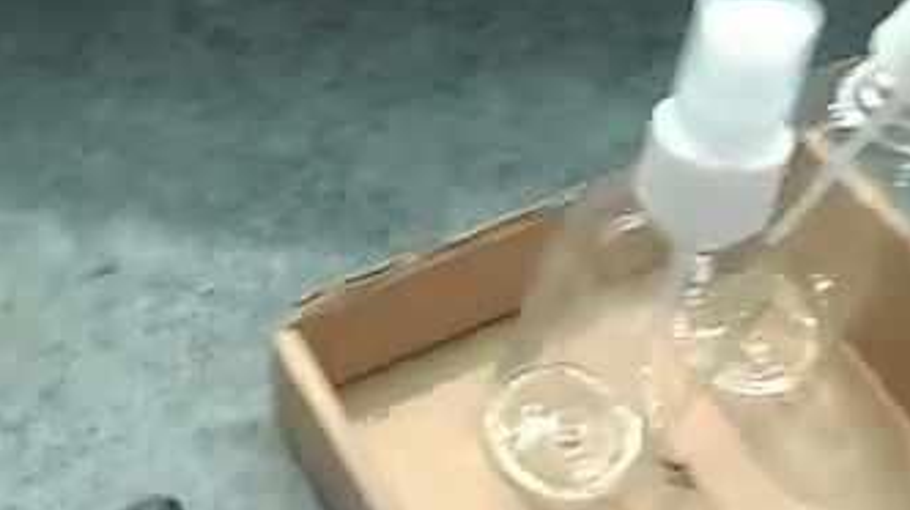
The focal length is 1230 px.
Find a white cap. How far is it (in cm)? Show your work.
Pixel: (716, 152)
Opposite edges: (673, 95), (793, 133)
Apparent size = sqrt((793 - 673)**2 + (133 - 95)**2) = 126 px
Actual size ~ 2.1 cm
Depth = focal length * actual size / apparent size = 1230 * 2.1 / 126 = 20.5 cm
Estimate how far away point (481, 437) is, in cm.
30.7
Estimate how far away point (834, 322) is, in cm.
31.1
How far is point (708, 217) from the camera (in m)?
0.21
